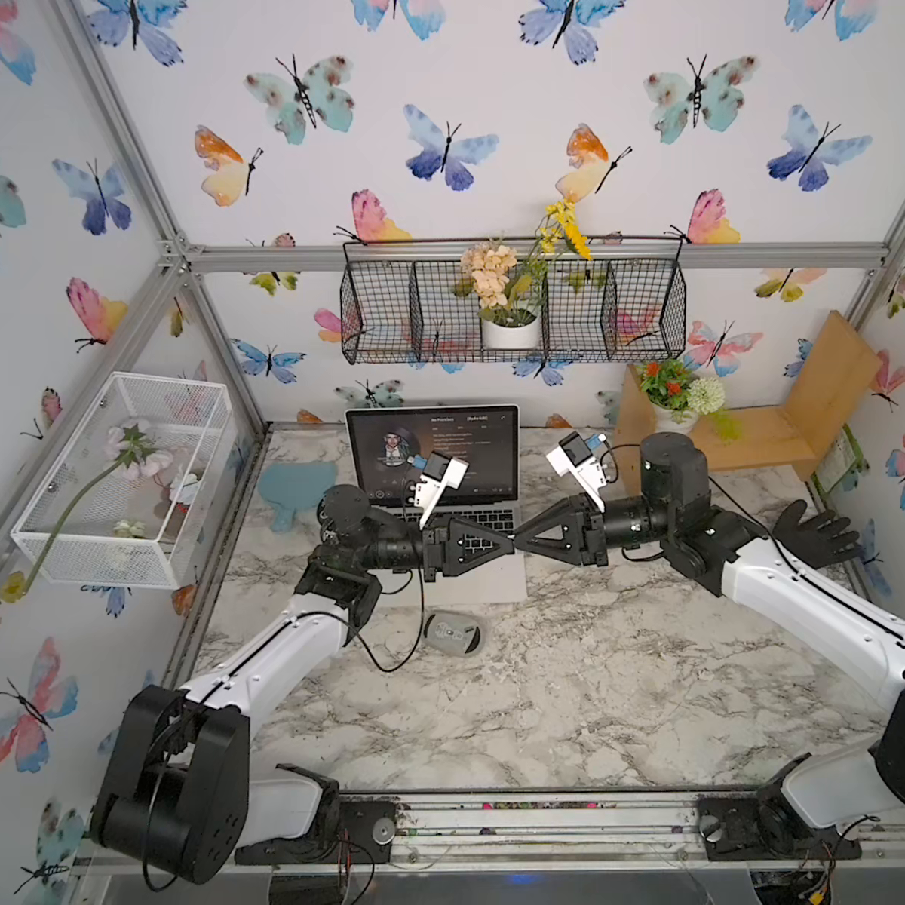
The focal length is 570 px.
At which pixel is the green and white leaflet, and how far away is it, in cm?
(843, 453), 112.0 cm
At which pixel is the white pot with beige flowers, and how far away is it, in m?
(509, 309), 0.910 m
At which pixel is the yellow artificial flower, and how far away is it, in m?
(560, 215), 0.827 m
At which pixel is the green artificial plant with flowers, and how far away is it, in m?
(669, 383), 0.974 m
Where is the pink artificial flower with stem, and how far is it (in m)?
(131, 447), 0.734 m
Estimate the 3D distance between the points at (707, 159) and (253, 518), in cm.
98.9
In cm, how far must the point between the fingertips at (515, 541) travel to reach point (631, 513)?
13.9
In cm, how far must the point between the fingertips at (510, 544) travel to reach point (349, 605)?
19.9
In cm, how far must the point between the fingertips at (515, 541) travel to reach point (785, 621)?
29.3
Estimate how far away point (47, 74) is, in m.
0.69
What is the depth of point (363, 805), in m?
0.77
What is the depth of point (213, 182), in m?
0.88
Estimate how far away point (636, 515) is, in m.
0.65
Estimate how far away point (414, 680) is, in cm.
88.5
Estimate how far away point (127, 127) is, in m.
0.80
